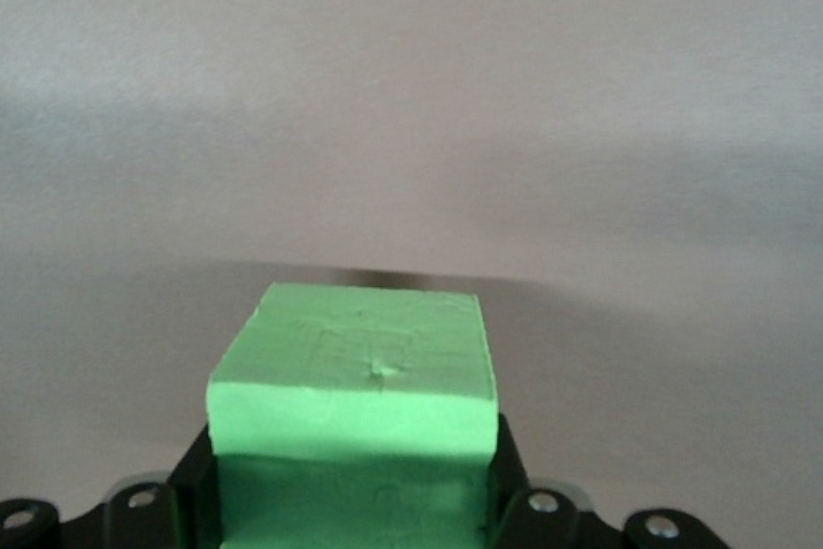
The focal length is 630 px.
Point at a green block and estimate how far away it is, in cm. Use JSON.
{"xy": [352, 399], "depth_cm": 12.4}
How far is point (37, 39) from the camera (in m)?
0.21
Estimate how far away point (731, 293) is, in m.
0.21
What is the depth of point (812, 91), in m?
0.20
